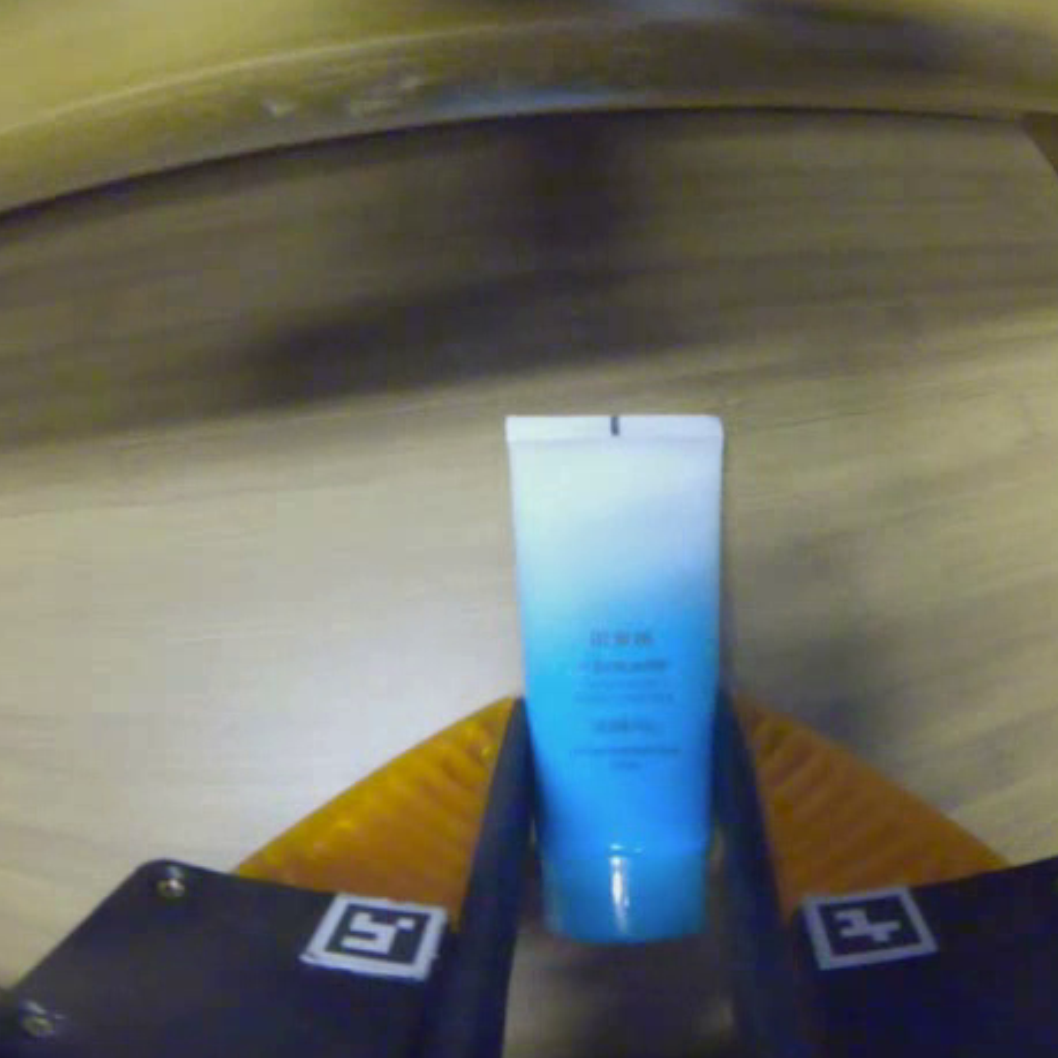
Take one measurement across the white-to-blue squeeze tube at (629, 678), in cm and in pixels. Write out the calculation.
Physical span ≈ 3.6 cm
Endpoints: (524, 681), (722, 677)
Span in pixels = √((722 - 524)² + (681 - 677)²) = 198 px
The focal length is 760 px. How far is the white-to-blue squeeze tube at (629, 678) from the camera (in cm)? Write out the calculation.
Depth = focal length · physical span / span in pixels = 760 · 3.6 / 198 = 13.8 cm
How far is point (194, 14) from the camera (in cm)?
8.4
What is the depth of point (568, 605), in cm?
13.0
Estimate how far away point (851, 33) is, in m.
0.088
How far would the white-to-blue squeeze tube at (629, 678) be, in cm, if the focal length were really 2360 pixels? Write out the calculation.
Depth = focal length · physical span / span in pixels = 2360 · 3.6 / 198 = 42.9 cm
